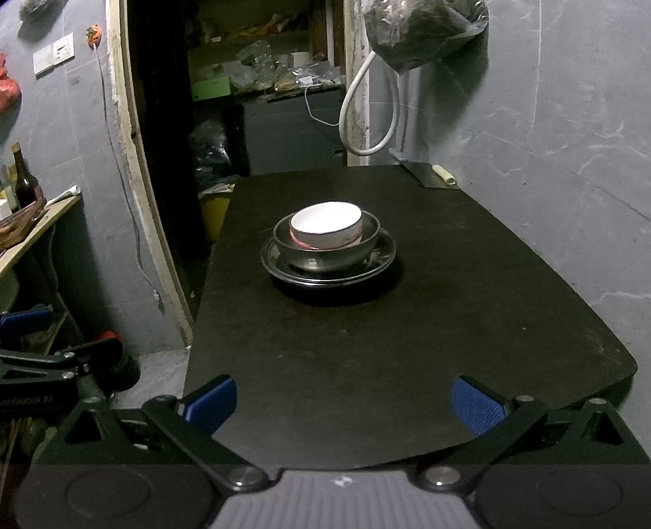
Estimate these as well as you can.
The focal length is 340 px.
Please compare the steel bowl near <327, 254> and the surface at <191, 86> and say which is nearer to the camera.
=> That's the steel bowl near <327, 254>.
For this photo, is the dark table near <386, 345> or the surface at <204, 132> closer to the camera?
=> the dark table near <386, 345>
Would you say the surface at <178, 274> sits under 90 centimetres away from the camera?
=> nope
